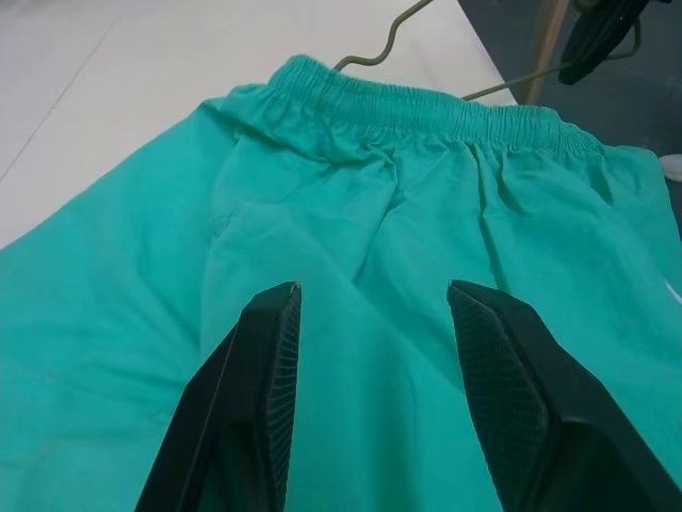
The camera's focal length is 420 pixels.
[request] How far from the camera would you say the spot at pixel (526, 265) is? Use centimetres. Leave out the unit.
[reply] 19.0
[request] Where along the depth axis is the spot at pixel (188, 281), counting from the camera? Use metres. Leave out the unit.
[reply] 0.197
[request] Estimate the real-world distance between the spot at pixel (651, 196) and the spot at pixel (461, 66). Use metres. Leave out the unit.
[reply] 0.179
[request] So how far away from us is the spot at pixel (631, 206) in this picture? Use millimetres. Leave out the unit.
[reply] 205
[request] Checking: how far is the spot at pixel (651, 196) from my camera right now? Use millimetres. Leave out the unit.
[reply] 209
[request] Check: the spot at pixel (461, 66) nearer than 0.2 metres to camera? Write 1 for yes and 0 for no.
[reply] 0
